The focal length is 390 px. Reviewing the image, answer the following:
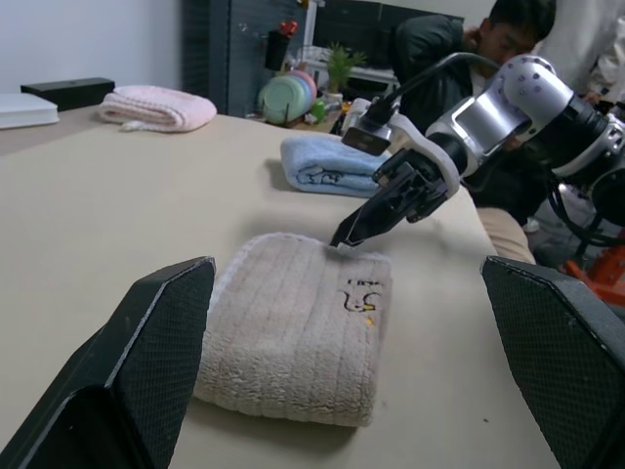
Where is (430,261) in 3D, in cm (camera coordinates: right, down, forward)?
(11.7, 2.5, 37.7)

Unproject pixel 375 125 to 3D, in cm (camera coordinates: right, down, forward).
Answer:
(5.8, -10.0, 34.5)

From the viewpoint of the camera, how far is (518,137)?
35.1 cm

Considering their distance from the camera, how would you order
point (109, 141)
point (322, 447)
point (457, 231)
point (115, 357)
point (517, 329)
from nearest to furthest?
point (115, 357)
point (517, 329)
point (322, 447)
point (457, 231)
point (109, 141)

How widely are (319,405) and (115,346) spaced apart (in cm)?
14.7

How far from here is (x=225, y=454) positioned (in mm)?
179

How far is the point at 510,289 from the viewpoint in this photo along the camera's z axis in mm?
88

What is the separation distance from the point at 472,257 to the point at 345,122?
0.629 ft

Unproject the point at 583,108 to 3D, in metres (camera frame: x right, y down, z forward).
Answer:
(0.233, -0.109, 0.323)

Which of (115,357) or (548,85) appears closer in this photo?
(115,357)

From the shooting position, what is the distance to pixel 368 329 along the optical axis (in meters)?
0.229

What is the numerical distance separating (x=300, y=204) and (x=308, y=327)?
0.819 feet

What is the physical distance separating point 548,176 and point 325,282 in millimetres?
254

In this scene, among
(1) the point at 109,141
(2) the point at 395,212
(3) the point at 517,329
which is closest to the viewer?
(3) the point at 517,329

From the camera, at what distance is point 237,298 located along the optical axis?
241 mm

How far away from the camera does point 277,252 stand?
0.958ft

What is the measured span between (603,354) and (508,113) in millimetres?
335

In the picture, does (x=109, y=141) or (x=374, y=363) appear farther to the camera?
(x=109, y=141)

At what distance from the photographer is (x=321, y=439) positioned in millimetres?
196

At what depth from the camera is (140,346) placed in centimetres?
6.3

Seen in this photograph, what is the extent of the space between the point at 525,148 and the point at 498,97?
0.185 feet

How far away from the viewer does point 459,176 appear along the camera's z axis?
355mm
